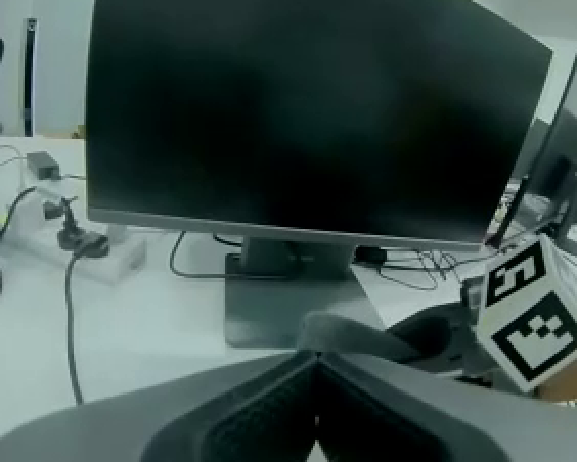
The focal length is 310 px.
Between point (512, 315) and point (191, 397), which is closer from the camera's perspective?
point (191, 397)

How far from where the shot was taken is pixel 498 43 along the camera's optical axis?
11.08 inches

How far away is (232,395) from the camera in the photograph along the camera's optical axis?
7.8 cm

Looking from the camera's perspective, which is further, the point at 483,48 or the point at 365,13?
the point at 483,48

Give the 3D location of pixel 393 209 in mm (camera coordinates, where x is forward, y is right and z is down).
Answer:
(371, 132, -26)

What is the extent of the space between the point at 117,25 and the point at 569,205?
1.34 metres

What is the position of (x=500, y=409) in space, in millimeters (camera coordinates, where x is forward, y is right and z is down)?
(62, 52, 46)

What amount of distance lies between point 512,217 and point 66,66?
118.67 inches

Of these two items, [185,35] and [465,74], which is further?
[465,74]

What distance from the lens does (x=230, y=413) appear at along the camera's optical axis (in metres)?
0.07

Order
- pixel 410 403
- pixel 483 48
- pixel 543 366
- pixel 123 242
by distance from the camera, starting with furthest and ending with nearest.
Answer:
1. pixel 123 242
2. pixel 483 48
3. pixel 543 366
4. pixel 410 403

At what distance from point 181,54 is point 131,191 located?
0.15 m

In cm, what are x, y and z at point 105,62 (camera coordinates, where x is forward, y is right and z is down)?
(24.0, -17.2, -15.2)

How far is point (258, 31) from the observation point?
0.817ft

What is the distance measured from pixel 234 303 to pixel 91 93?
0.962ft

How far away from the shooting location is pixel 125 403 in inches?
2.78

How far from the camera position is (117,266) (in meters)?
0.39

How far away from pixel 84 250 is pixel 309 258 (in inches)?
12.21

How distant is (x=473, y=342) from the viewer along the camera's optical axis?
0.690 feet

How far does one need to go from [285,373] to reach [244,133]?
0.25m

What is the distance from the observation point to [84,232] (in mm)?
393

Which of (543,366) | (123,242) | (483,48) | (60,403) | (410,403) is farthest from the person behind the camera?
(123,242)

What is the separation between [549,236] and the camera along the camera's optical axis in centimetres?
93.1
